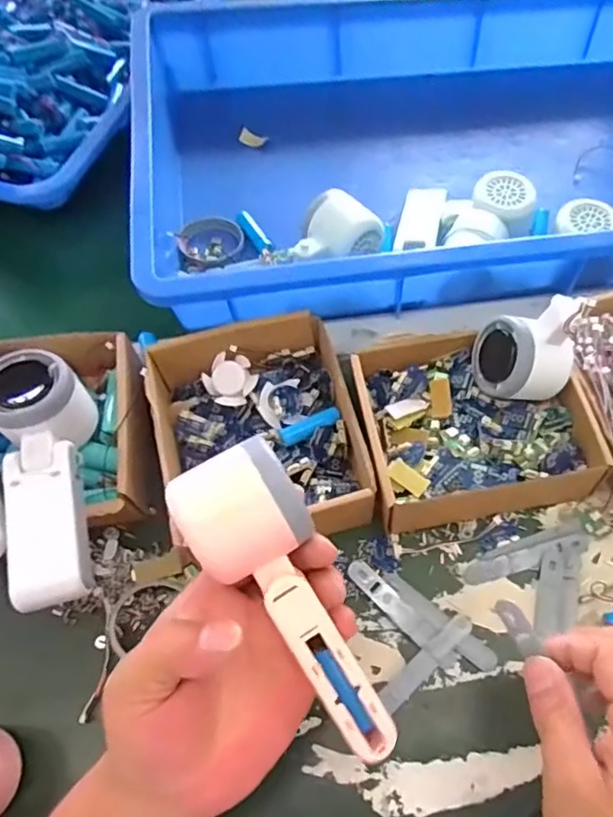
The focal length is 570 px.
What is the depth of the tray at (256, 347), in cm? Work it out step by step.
Endpoints: (155, 437), (365, 439)
Real span ~ 15.7 cm
Span in the image = sqrt((365 - 155)**2 + (439 - 437)**2) = 210 px
Distance = focal length * real span / span in the image = 570 * 15.7 / 210 = 42.6 cm
